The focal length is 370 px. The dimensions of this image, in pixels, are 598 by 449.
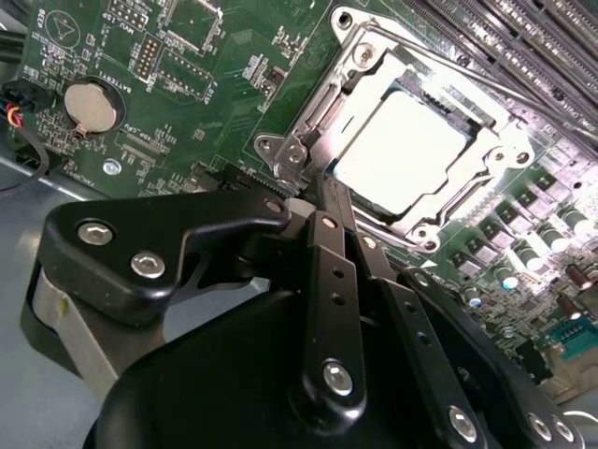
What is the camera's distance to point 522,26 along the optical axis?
0.417 ft

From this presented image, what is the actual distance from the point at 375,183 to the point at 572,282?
5.04 inches

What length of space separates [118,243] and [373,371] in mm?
58

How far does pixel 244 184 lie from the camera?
0.162 m

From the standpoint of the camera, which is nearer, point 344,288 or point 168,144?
point 344,288

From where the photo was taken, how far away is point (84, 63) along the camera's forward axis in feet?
0.463

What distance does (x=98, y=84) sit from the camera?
0.467 ft

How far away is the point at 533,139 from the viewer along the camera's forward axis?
0.498 feet

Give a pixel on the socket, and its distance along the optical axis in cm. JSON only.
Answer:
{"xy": [361, 56], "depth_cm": 13.2}

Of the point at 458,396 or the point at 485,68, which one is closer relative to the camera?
the point at 458,396

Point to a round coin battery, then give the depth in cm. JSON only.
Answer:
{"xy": [93, 107], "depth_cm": 14.4}

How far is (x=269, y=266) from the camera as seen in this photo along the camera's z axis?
0.111 metres

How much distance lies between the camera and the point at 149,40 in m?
0.136

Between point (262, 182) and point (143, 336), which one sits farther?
point (262, 182)

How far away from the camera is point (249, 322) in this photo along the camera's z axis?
7.5cm

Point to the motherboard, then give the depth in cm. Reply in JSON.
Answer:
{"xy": [215, 89], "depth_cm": 14.5}

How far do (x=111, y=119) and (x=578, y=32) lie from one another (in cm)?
17.5

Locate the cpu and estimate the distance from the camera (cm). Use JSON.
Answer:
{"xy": [402, 151], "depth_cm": 14.8}

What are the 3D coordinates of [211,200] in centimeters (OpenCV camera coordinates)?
(-2.3, -0.6, 10.1)

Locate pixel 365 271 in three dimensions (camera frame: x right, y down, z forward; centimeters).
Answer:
(2.0, 1.4, 10.6)

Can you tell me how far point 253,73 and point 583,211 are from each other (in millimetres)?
160
